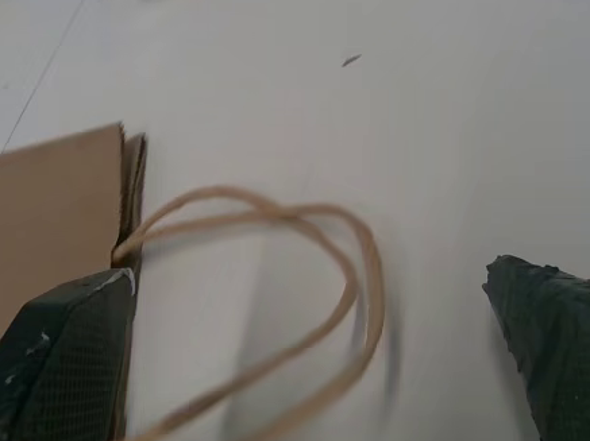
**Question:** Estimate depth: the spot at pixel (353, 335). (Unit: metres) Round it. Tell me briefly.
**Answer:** The spot at pixel (353, 335) lies at roughly 0.13m from the camera.

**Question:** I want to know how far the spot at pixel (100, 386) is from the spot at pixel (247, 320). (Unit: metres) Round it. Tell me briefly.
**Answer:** Straight-line distance, the spot at pixel (100, 386) to the spot at pixel (247, 320): 0.07m.

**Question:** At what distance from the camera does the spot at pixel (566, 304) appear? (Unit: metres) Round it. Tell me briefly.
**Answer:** The spot at pixel (566, 304) lies at roughly 0.08m from the camera.

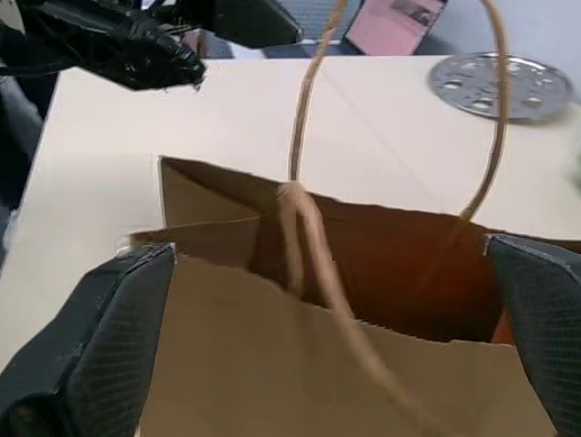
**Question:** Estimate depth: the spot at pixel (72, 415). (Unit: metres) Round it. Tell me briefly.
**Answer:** The spot at pixel (72, 415) lies at roughly 0.06m from the camera.

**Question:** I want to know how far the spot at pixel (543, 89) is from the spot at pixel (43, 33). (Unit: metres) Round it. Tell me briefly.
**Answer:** Straight-line distance, the spot at pixel (543, 89) to the spot at pixel (43, 33): 0.68m.

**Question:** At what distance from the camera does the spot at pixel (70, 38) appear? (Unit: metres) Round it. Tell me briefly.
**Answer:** The spot at pixel (70, 38) lies at roughly 0.15m from the camera.

